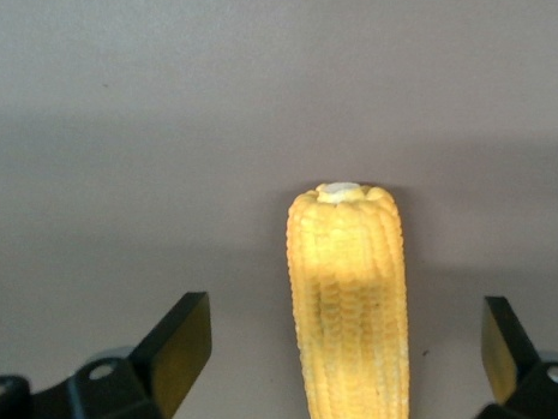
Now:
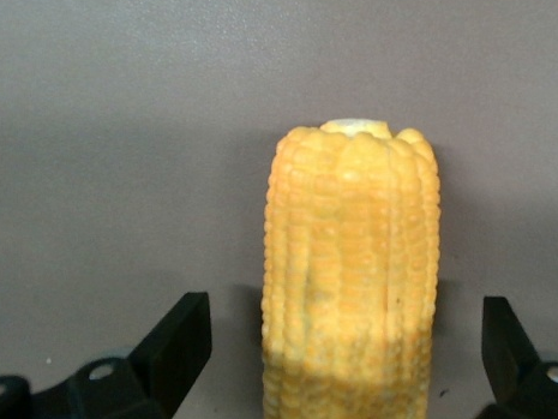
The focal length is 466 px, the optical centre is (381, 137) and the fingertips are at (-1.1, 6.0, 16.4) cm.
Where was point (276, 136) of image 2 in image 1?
[288, 194]
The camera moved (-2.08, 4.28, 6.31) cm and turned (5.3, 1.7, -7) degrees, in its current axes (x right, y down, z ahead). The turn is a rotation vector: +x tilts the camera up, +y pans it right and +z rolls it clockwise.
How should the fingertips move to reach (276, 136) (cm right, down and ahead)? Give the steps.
In image 1: (288, 194)
Lens distortion: small
Without the rotation = (288, 194) rotated by (-5.3, -1.7, 7) degrees = (263, 226)
Parallax in y = 226 − 136 = 90 px
Pixels from centre = 226 − 137 = 89 px
Depth = (focal length × move down − pixels from centre × move ahead) / parallax = (466 × 4.28 − 89 × 6.31) / 90 = (1994.48 − 561.59) / 90 = 1432.89 / 90 = 15.9 cm
Right of the camera = (x − centre x) × depth / focal length = (276 − 381) × 15.9 / 466 = -3.6 cm
Down from the camera = (y − centre y) × depth / focal length = (136 − 137) × 15.9 / 466 = 0.0 cm
Offset = (right, down, depth) − fingertips = (-3.6, 0.0, 15.9) − (-1.1, 6.0, 16.4) = (-2.5, -6.0, -0.5) cm
Would closing now pinch that exact spot? no
